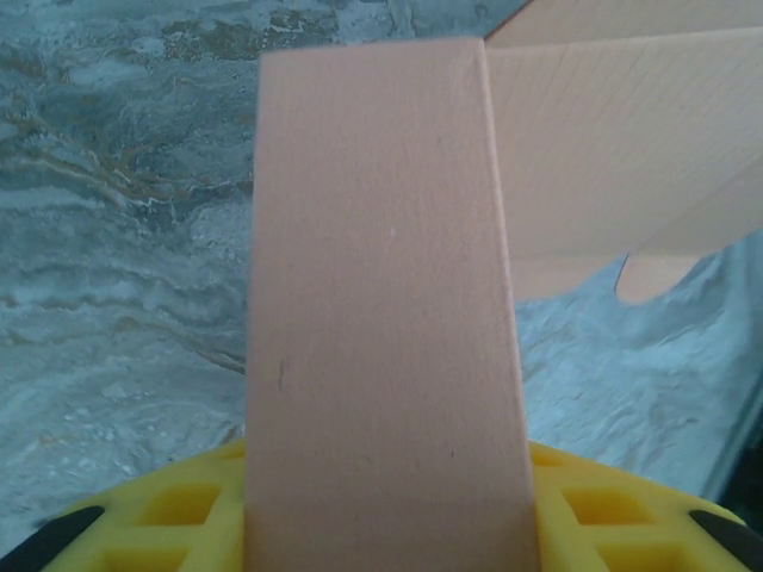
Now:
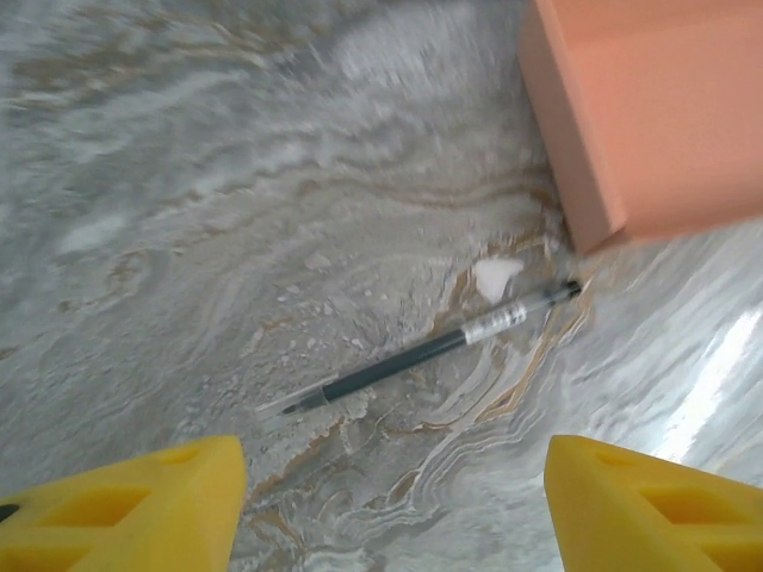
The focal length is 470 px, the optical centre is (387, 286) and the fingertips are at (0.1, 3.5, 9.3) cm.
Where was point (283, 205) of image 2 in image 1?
[98, 333]
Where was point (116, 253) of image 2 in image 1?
out of view
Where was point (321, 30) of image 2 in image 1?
[184, 194]
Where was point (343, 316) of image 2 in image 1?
[122, 444]
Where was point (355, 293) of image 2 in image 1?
[139, 426]
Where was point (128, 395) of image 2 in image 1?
out of view
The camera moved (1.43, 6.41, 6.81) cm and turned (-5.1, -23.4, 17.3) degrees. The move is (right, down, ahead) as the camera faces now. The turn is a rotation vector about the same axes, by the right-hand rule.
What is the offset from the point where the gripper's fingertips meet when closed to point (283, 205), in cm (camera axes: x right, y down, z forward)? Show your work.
Match in image 1: (98, 333)
Lens distortion: small
Without the rotation = (98, 333) rotated by (5.1, 23.4, -17.3) degrees = (335, 333)
Disparity in y = 333 - 205 = 128 px
Pixels from centre = 333 - 286 = 47 px
Depth = (focal length * move down - pixels from centre * move ahead) / disparity = (470 * 6.41 - 47 * 6.81) / 128 = (3012.7 - 320.07) / 128 = 2692.63 / 128 = 21.0 cm
Right of the camera = (x - centre x) * depth / focal length = (283 - 387) * 21.0 / 470 = -4.6 cm
Down from the camera = (y - centre y) * depth / focal length = (205 - 286) * 21.0 / 470 = -3.6 cm
From the fingertips = (right, down, depth) - fingertips = (-4.6, -3.6, 21.0) - (0.1, 3.5, 9.3) = (-4.7, -7.1, 11.7) cm
Between the fingers? no
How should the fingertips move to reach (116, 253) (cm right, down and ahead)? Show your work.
Match in image 1: out of view, so can't triangulate
Depth by eye ~ 20.7 cm
Right of the camera ~ -12.1 cm
Down from the camera ~ -1.5 cm
From the fingertips = (right, down, depth) - fingertips = (-12.1, -1.5, 20.7) - (0.1, 3.5, 9.3) = (-12.2, -5.0, 11.4) cm
Between the fingers? no
